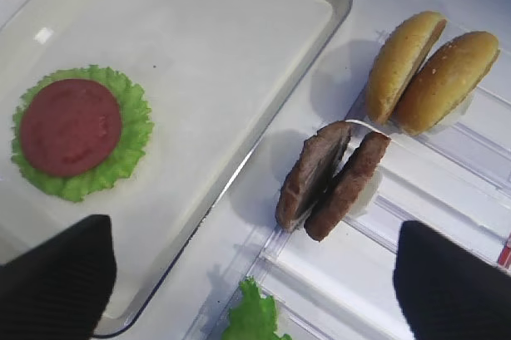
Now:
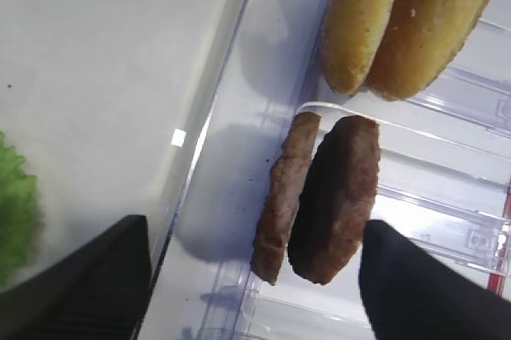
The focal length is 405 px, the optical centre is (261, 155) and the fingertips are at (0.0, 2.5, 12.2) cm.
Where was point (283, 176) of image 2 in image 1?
[311, 145]
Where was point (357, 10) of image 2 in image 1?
[391, 58]
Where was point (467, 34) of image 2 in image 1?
[468, 91]
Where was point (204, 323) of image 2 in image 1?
[230, 265]
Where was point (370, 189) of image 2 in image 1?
[369, 171]
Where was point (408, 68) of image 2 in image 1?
[422, 108]
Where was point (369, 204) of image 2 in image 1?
[365, 181]
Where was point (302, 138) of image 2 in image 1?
[332, 129]
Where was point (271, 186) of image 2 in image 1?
[302, 152]
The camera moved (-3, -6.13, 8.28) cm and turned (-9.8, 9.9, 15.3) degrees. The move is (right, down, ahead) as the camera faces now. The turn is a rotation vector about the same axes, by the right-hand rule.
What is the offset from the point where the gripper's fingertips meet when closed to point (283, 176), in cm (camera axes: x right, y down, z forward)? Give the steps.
Same point in image 1: (311, 145)
Lens distortion: small
With the camera's turn undone = (311, 145) rotated by (9.8, -9.9, -15.3) degrees = (228, 72)
Shift in y = 72 - 176 = -104 px
Pixels from centre = 72 - 155 = -83 px
Depth = (focal length * move down - pixels from centre * move ahead) / shift = (405 * (-6.13) - (-83) * 8.28) / (-104) = (-2482.65 - (-687.24)) / (-104) = -1795.41 / (-104) = 17.3 cm
Right of the camera = (x - centre x) * depth / focal length = (283 - 261) * 17.3 / 405 = 0.9 cm
Down from the camera = (y - centre y) * depth / focal length = (176 - 155) * 17.3 / 405 = 0.9 cm
From the fingertips = (right, down, depth) - fingertips = (0.9, 0.9, 17.3) - (0.0, 2.5, 12.2) = (0.9, -1.6, 5.1) cm
Would closing now pinch that exact spot? no
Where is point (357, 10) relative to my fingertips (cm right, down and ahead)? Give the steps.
Same point in image 1: (391, 58)
Lens distortion: small
With the camera's turn undone = (391, 58) rotated by (9.8, -9.9, -15.3) degrees = (284, -37)
Shift in x = 284 - 357 = -73 px
Pixels from centre = 284 - 261 = 23 px
Depth = (focal length * move right - pixels from centre * move ahead) / shift = (405 * (-3) - 23 * 8.28) / (-73) = (-1215 - 190.44) / (-73) = -1405.44 / (-73) = 19.3 cm
Right of the camera = (x - centre x) * depth / focal length = (357 - 261) * 19.3 / 405 = 4.6 cm
Down from the camera = (y - centre y) * depth / focal length = (10 - 155) * 19.3 / 405 = -6.9 cm
From the fingertips = (right, down, depth) - fingertips = (4.6, -6.9, 19.3) - (0.0, 2.5, 12.2) = (4.6, -9.4, 7.1) cm
Would closing now pinch that exact spot? no
